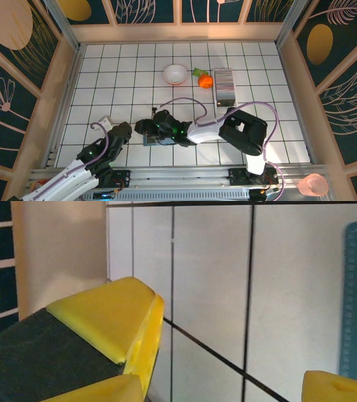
**What's the end-effector-frame vertical offset between the gripper's line and the teal card holder at column 352, row 309?**
4 millimeters up

**How far must the jaws travel forward to reach the level of the teal card holder at column 352, row 309?**
37 millimeters

**Which side would I find the teal card holder at column 352, row 309 on relative to my fingers, left or right?**
right

